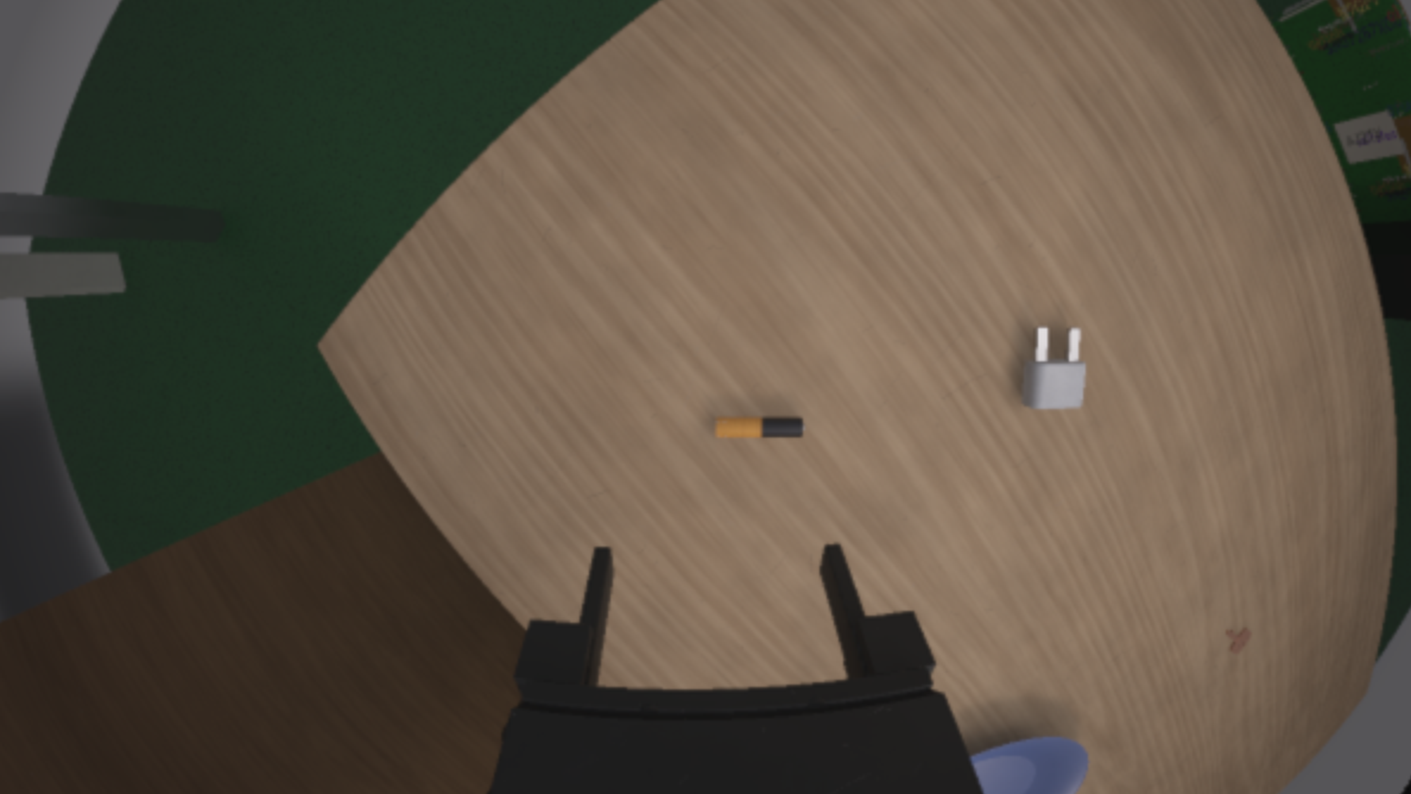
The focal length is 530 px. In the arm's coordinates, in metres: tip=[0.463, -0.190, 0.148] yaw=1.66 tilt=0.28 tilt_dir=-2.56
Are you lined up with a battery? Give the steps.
Battery: pixel (761, 426)
Where the gripper would land: (737, 440)
Offset right in the picture ≈ 0.012 m
Offset up in the picture ≈ 0.010 m
Picture right, in the arm's axes = (cos(yaw), sin(yaw)) = (cos(1.66), sin(1.66)) = (-0.089, 0.996)
Picture up, in the arm's axes = (-sin(yaw), cos(yaw)) = (-0.996, -0.089)
Move = offset right * picture right + offset up * picture up = 0.012 * (-0.089, 0.996) + 0.010 * (-0.996, -0.089) = (-0.011, 0.011) m
New position = tip + move = (0.463, -0.190) + (-0.011, 0.011) = (0.452, -0.179) m
Distance to move = sqrt((-0.011)^2 + 0.011^2) = 0.016 m
Lined up (within 0.02 m)? 0.016 < 0.02, so yes
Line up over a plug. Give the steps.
Plug: pixel (1053, 376)
Where the gripper would land: (737, 440)
Offset right in the picture ≈ 0.168 m
Offset up in the picture ≈ 0.037 m
Picture right, in the arm's axes = (cos(yaw), sin(yaw)) = (cos(1.66), sin(1.66)) = (-0.089, 0.996)
Picture up, in the arm's axes = (-sin(yaw), cos(yaw)) = (-0.996, -0.089)
Move = offset right * picture right + offset up * picture up = 0.168 * (-0.089, 0.996) + 0.037 * (-0.996, -0.089) = (-0.052, 0.164) m
New position = tip + move = (0.463, -0.190) + (-0.052, 0.164) = (0.411, -0.026) m
Distance to move = sqrt((-0.052)^2 + 0.164^2) = 0.172 m
Lined up already (within 0.02 m)? 0.172 >= 0.02, so no
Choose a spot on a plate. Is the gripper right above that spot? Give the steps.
Plate: pixel (1029, 783)
Where the gripper would land: (737, 440)
Offset right in the picture ≈ 0.265 m
Offset up in the picture ≈ -0.319 m
Picture right, in the arm's axes = (cos(yaw), sin(yaw)) = (cos(1.66), sin(1.66)) = (-0.089, 0.996)
Picture up, in the arm's axes = (-sin(yaw), cos(yaw)) = (-0.996, -0.089)
Move = offset right * picture right + offset up * picture up = 0.265 * (-0.089, 0.996) + (-0.319) * (-0.996, -0.089) = (0.294, 0.292) m
New position = tip + move = (0.463, -0.190) + (0.294, 0.292) = (0.757, 0.102) m
Distance to move = sqrt(0.294^2 + 0.292^2) = 0.414 m
Lined up (within 0.02 m)? 0.414 >= 0.02, so no
